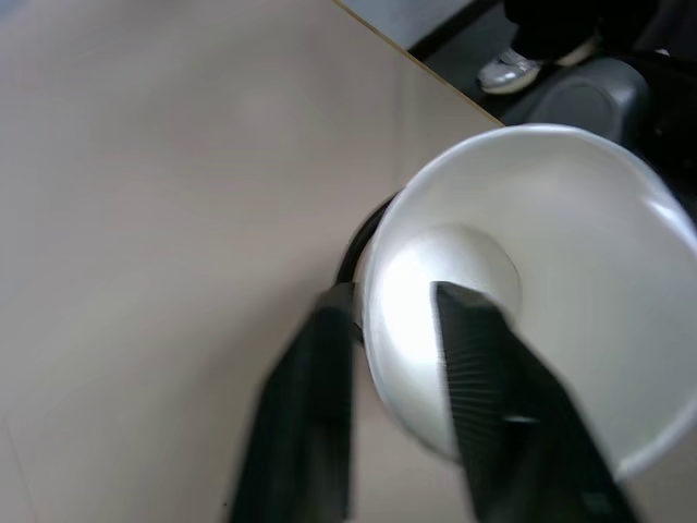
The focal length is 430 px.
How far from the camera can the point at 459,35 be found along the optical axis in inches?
40.90

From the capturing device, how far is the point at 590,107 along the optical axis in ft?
1.391

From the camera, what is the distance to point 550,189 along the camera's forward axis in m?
0.101

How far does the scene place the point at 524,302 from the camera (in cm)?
15.4

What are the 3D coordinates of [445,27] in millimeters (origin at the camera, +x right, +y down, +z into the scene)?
(236, -571, 1030)

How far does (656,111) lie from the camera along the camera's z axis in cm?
39.6

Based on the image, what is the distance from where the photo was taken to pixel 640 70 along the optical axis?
0.395 m

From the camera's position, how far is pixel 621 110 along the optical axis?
0.401m

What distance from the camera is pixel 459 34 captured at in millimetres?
1039

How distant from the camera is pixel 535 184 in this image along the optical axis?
4.06 inches
